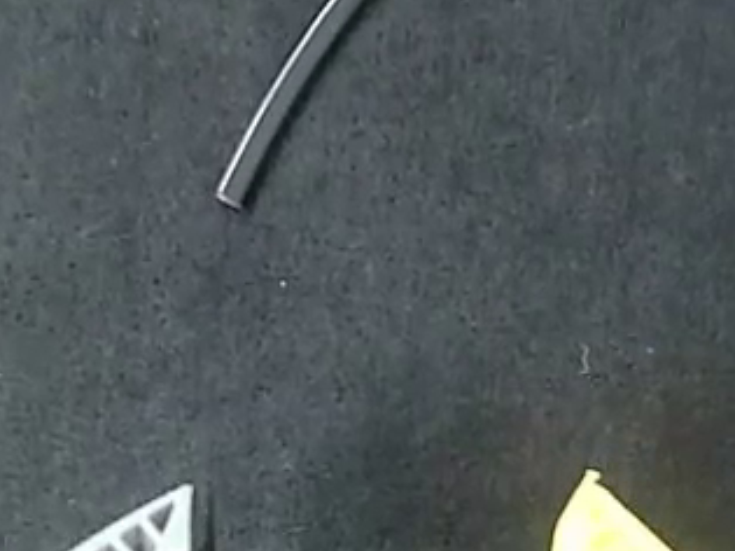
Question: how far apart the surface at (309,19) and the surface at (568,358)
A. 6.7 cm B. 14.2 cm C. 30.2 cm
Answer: A. 6.7 cm

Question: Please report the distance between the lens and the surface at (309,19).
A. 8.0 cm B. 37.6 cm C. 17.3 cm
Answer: C. 17.3 cm

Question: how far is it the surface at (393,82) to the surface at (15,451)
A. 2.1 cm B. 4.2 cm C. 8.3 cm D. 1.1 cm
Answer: C. 8.3 cm

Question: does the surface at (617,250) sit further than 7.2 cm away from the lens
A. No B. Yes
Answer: B. Yes

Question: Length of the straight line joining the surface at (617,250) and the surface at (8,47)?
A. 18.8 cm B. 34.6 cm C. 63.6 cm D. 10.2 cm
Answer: D. 10.2 cm

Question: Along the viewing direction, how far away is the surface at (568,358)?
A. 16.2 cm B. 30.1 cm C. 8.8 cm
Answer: A. 16.2 cm

